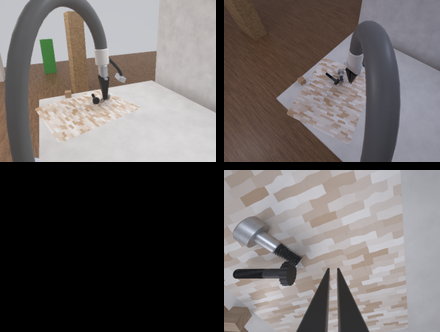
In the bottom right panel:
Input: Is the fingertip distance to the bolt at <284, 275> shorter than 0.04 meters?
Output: No
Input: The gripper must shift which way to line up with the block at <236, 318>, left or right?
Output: left
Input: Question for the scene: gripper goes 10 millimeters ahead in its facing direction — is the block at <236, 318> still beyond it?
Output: Yes
